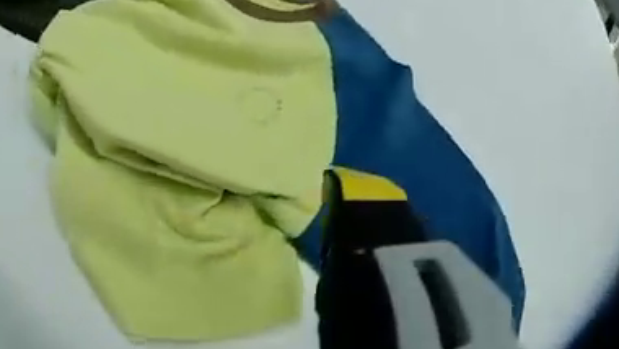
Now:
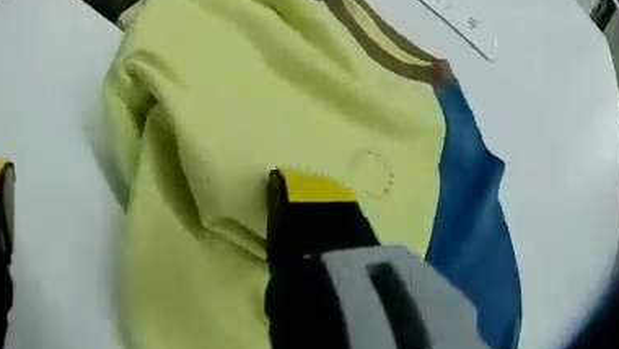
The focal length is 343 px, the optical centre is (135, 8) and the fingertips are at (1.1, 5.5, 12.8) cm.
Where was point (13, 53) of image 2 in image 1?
out of view
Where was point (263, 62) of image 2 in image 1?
[145, 42]
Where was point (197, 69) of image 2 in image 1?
[92, 59]
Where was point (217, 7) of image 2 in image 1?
[109, 13]
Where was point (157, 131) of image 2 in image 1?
[64, 103]
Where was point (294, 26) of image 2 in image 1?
[176, 10]
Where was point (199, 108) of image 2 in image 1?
[92, 84]
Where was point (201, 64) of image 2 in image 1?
[92, 54]
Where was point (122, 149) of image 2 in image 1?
[47, 121]
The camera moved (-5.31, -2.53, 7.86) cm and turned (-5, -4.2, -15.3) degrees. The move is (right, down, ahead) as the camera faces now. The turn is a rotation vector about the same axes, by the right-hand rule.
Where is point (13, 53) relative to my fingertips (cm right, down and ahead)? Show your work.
Same point in image 1: out of view, so can't triangulate
Estimated depth ≈ 23.0 cm
Right of the camera ≈ -8.6 cm
Down from the camera ≈ 3.1 cm
Offset = (right, down, depth) - fingertips = (-8.6, 3.1, 23.0) - (1.1, 5.5, 12.8) = (-9.7, -2.4, 10.2) cm
Would closing now pinch that exact spot? no
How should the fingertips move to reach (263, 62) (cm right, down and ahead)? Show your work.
Same point in image 1: (145, 42)
Lens distortion: small
Corrected for the turn = (145, 42) rotated by (5, 4.2, 15.3) degrees = (164, 17)
Shift in x = 164 - 263 = -99 px
Pixels from centre = 164 - 135 = 29 px
Depth = (focal length × move right - pixels from centre × move ahead) / shift = (343 × (-5.31) - 29 × 7.86) / (-99) = (-1821.33 - 227.94) / (-99) = -2049.27 / (-99) = 20.7 cm
Right of the camera ≈ 8.2 cm
Down from the camera ≈ 3.5 cm
Offset = (right, down, depth) - fingertips = (8.2, 3.5, 20.7) - (1.1, 5.5, 12.8) = (7.1, -2.0, 7.9) cm
Would closing now pinch that exact spot? no
